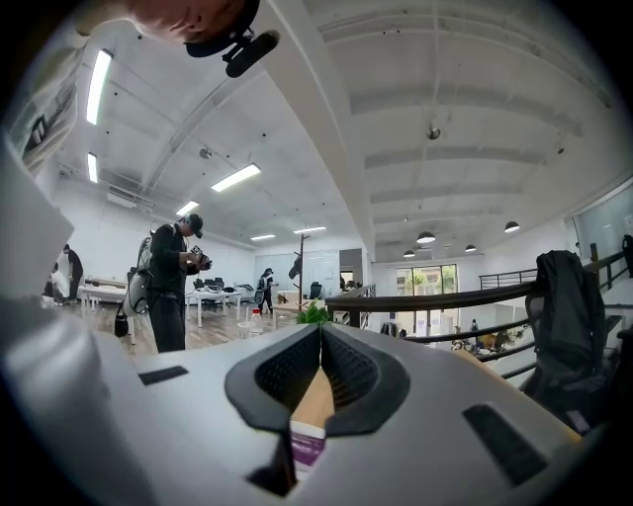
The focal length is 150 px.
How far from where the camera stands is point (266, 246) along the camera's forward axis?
21.644 ft

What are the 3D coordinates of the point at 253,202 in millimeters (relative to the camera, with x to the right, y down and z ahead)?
(-2068, -1552, 4368)

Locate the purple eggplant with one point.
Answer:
(308, 448)

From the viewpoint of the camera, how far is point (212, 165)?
2.670m

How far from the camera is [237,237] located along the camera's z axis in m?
5.962

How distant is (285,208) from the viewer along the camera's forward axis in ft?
15.856

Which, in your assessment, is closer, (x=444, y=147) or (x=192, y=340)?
(x=192, y=340)

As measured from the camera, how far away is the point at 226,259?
18.461 feet

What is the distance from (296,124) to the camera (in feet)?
6.516

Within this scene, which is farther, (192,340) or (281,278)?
(281,278)

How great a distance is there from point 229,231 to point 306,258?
342.1 cm

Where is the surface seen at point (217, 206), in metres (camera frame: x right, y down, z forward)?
(-3.475, -1.541, 4.399)

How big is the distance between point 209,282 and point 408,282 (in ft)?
26.360

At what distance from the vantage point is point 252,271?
21.232 ft

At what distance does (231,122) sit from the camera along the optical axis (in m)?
1.777

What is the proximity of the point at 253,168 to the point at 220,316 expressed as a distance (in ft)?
12.121

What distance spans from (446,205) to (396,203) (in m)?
1.723

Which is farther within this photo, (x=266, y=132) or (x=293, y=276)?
(x=266, y=132)
